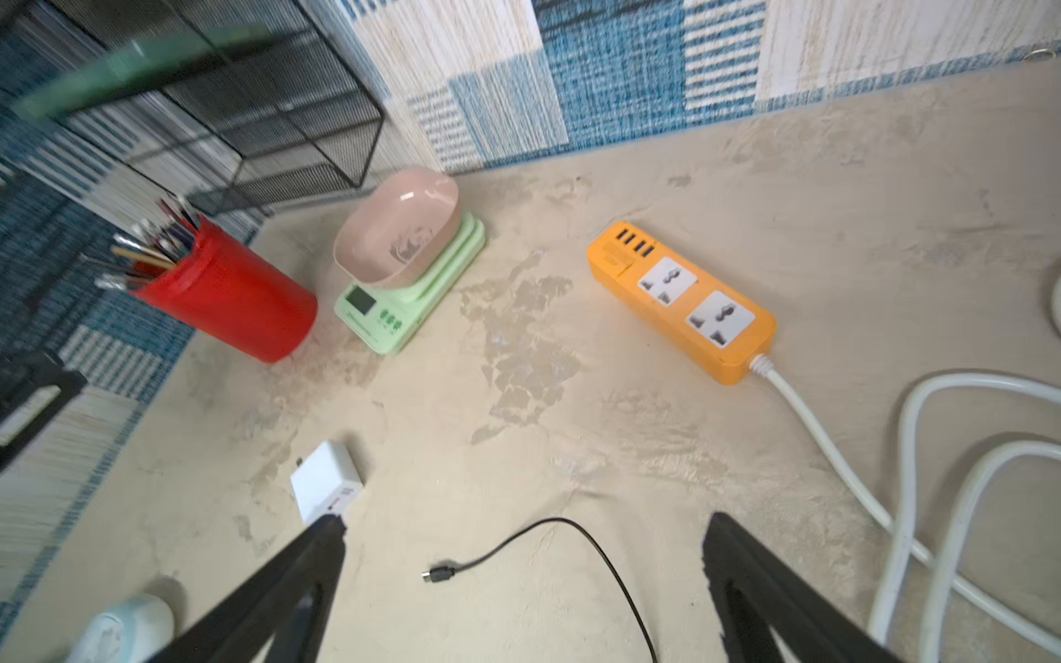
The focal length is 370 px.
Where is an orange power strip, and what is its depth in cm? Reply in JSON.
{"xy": [709, 319], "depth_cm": 27.8}
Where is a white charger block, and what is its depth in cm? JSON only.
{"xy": [326, 482], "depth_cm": 34.3}
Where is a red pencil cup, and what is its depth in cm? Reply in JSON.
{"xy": [222, 291], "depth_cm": 41.3}
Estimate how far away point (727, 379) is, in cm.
27.4
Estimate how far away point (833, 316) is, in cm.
27.7
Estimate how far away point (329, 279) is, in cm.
54.6
